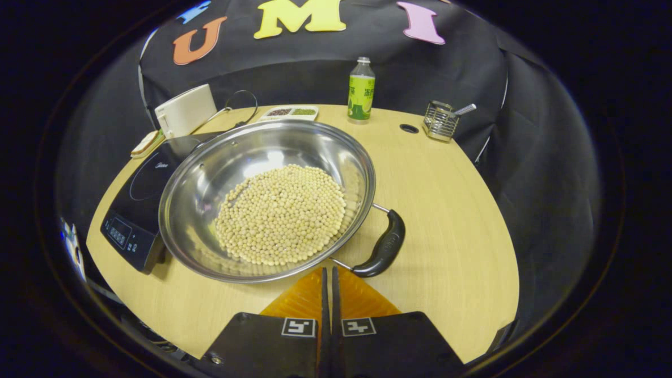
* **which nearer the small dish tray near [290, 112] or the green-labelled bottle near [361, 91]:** the green-labelled bottle
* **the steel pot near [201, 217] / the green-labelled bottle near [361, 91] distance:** 44.0 cm
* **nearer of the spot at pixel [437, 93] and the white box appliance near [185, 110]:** the white box appliance near [185, 110]
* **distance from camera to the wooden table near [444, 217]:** 24.8 cm
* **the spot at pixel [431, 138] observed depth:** 43.5 cm
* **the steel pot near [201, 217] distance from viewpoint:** 19.8 cm
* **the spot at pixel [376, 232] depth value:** 22.7 cm
